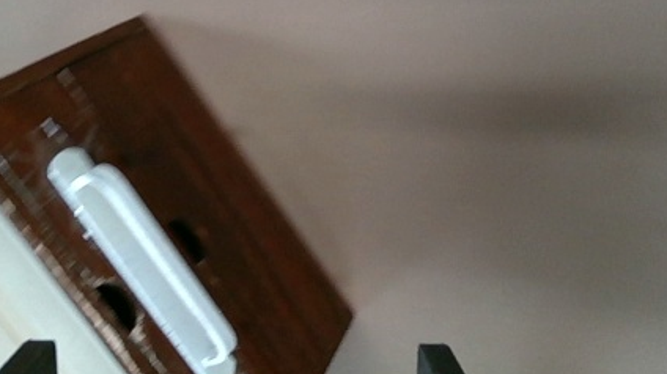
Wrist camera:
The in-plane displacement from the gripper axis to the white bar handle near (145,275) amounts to 8.1 cm to the left and 9.8 cm down.
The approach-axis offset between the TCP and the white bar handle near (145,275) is 25.6 cm.
